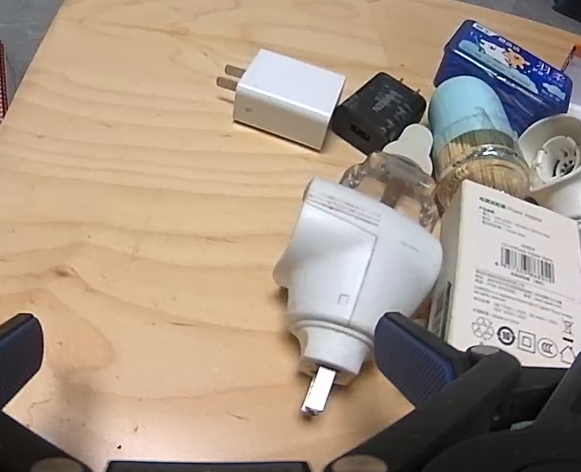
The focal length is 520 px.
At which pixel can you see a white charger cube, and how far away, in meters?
(290, 97), 0.243 meters

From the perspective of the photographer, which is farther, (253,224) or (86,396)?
(253,224)

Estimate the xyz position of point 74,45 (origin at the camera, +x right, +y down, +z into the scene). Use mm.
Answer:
(-131, -118, 282)

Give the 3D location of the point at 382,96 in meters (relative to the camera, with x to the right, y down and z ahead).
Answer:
(0.050, -0.073, 0.264)

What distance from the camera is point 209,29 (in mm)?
310

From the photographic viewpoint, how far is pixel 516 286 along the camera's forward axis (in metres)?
0.167

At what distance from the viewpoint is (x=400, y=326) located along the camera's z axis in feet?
0.423

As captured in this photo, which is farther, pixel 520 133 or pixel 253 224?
pixel 520 133

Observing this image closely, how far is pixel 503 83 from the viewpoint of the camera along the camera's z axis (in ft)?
0.921

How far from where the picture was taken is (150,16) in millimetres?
310

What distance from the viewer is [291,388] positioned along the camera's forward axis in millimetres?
187

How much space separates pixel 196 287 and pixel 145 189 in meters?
0.056

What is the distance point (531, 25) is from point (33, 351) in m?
0.453

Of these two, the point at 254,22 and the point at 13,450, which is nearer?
the point at 13,450

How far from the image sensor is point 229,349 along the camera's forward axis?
0.192m

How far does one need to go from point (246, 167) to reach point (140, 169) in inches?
1.99

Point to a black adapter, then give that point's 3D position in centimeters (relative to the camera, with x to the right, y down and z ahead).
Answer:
(380, 111), at (4.7, -6.2, 25.6)

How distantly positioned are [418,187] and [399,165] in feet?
0.044

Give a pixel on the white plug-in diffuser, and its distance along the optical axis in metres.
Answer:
[353,274], 0.168 metres

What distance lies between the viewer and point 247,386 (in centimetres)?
18.5

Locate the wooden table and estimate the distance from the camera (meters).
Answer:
[143, 171], 0.234 meters
